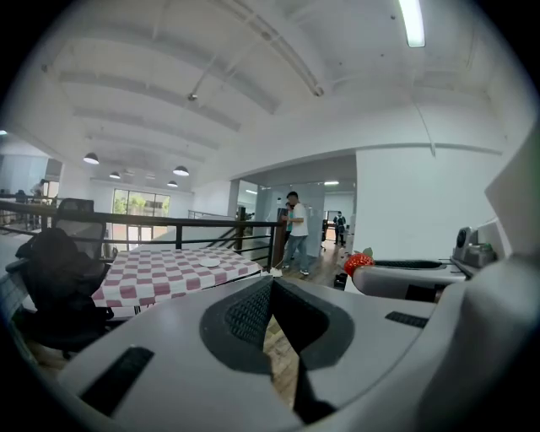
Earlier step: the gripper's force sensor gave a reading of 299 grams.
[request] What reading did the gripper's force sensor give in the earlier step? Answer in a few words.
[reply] 299 grams
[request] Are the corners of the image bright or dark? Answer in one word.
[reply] Dark
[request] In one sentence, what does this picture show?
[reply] A wide-angle view of a bright indoor space with a checked table, a dark railing, hanging lamps and people standing in the background, seen past grey equipment in the foreground.
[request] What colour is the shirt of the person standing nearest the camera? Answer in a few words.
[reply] White
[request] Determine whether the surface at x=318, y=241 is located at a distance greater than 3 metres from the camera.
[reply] yes
